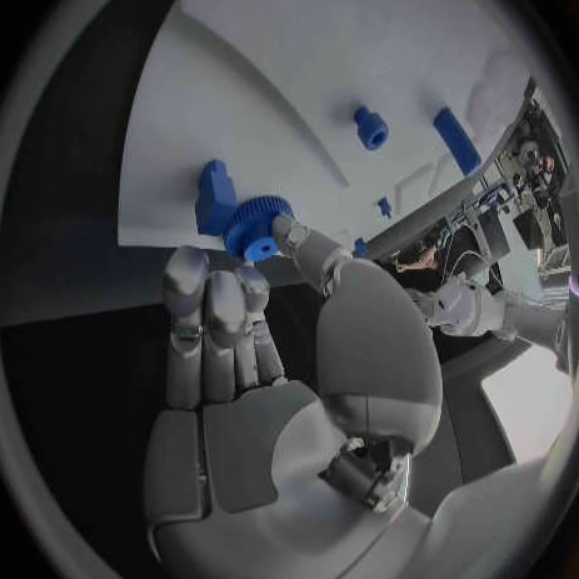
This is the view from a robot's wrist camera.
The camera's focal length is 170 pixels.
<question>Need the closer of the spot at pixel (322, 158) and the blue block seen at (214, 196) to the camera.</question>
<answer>The blue block seen at (214, 196)</answer>
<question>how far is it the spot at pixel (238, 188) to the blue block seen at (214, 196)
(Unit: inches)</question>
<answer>1.5 inches</answer>
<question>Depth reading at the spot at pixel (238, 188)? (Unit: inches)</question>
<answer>3.8 inches</answer>
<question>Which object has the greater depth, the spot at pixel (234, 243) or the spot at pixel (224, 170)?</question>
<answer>The spot at pixel (234, 243)</answer>
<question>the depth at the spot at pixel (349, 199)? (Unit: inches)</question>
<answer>6.2 inches</answer>
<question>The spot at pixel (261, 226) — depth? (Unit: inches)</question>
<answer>4.5 inches</answer>
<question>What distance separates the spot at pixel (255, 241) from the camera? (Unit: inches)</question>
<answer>4.5 inches</answer>
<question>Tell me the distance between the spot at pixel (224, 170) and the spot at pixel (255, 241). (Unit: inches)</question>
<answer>1.9 inches</answer>
